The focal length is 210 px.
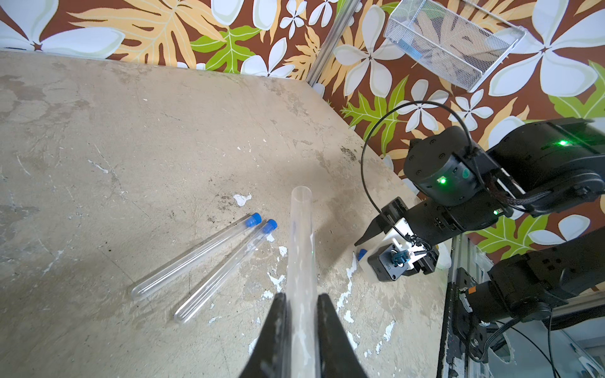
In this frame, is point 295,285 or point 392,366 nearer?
point 295,285

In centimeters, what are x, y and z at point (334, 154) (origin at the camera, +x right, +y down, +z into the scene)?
(9.0, -8.1, 57.2)

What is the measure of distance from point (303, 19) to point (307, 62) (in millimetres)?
158

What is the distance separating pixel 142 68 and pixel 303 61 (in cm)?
53.0

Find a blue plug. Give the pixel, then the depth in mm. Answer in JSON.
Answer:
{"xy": [253, 218], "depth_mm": 303}

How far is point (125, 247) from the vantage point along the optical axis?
0.221 m

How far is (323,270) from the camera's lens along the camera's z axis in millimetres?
330

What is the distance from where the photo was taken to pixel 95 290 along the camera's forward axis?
0.627 ft

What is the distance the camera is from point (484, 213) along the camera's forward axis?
0.247 meters

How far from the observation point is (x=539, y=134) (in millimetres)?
223

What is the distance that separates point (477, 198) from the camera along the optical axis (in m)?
0.245

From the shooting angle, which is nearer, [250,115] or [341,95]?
[250,115]

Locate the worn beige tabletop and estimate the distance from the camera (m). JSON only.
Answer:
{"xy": [131, 131], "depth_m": 0.305}

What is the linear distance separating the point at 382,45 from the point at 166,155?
2.345ft

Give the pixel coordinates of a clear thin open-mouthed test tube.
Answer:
(302, 242)

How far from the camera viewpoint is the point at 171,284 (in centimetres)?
22.1

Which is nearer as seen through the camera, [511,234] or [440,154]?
[440,154]

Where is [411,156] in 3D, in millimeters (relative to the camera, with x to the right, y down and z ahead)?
(135, -35, 259)

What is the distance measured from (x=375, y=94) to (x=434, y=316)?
637 mm

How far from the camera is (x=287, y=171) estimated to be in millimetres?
428
